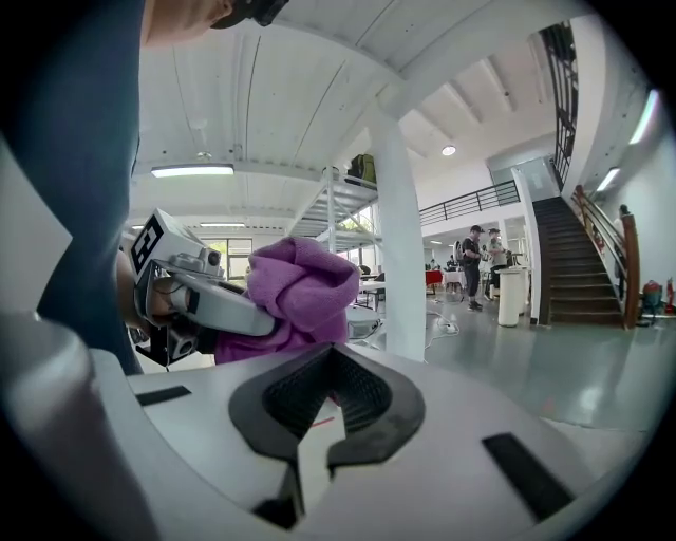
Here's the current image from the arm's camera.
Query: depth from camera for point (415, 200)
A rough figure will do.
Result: Roughly 45in from the viewpoint.
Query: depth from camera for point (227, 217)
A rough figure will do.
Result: Roughly 152in from the viewpoint.
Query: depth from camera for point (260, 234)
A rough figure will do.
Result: Roughly 215in from the viewpoint.
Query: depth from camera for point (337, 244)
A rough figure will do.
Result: Roughly 67in from the viewpoint.
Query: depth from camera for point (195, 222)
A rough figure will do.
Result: Roughly 159in from the viewpoint.
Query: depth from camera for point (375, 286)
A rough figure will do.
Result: Roughly 51in from the viewpoint.
